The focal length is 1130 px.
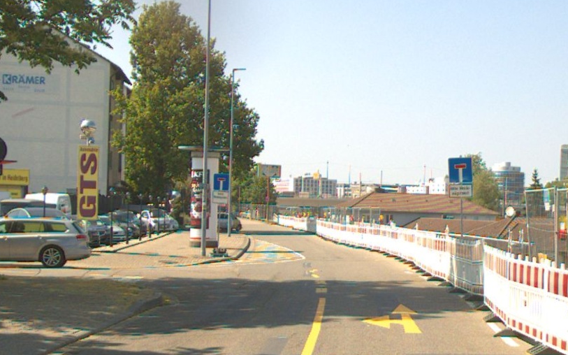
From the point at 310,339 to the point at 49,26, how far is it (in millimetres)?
12982

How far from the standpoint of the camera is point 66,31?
26.2 metres

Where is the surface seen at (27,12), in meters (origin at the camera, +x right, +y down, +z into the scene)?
(-5.38, -3.31, 24.58)

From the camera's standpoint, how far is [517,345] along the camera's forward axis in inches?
561

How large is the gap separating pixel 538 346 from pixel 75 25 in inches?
617

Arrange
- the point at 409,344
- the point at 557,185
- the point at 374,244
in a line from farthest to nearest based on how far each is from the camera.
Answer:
the point at 374,244 → the point at 557,185 → the point at 409,344

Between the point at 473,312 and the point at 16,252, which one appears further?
the point at 16,252

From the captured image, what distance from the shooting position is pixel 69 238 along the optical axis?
115 ft

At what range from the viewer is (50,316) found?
17.4m

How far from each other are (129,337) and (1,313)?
2677mm

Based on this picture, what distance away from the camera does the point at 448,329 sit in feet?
53.9

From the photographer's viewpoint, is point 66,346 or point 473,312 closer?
point 66,346

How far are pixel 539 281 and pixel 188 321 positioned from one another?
6403mm

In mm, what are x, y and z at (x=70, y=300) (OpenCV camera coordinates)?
(-3720, 2047, 20097)

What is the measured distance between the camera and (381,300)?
2147cm

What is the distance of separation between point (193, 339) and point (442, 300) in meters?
7.50

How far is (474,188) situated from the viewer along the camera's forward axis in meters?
27.2

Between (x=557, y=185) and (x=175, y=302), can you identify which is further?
(x=175, y=302)

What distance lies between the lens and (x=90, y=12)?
25602mm

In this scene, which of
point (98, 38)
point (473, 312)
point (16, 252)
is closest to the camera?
point (473, 312)

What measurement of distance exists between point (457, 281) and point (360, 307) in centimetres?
466

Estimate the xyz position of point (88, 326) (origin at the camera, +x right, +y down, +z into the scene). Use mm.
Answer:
(-2841, 2087, 16768)

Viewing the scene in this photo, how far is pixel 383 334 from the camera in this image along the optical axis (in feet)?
51.7
